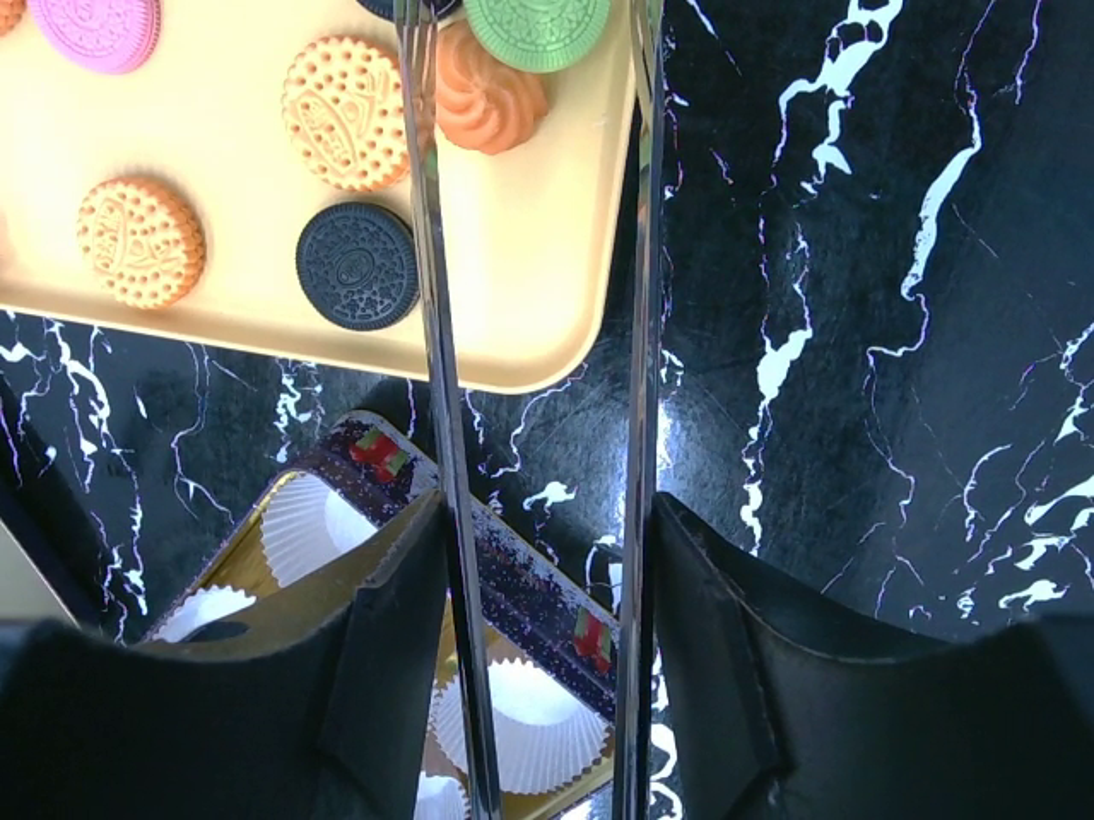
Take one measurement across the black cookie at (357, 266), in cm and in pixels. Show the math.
True size ≈ 4.5 cm
Edges: (357, 202), (357, 330)
Size in pixels = 330 − 202 = 128 px
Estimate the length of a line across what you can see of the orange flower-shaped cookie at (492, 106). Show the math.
True size ≈ 3.5 cm
Edges: (438, 65), (530, 135)
Size in pixels = √((530 − 438)² + (135 − 65)²) = 116 px
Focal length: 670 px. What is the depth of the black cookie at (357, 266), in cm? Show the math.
Depth = focal length × true size ÷ size in pixels = 670 × 4.5 ÷ 128 = 23.6 cm
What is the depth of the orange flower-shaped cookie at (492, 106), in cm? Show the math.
Depth = focal length × true size ÷ size in pixels = 670 × 3.5 ÷ 116 = 20.2 cm
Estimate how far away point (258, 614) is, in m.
0.081
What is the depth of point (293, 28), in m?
0.222
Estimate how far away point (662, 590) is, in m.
0.123
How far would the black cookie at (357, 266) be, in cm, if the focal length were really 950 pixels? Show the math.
Depth = focal length × true size ÷ size in pixels = 950 × 4.5 ÷ 128 = 33.4 cm
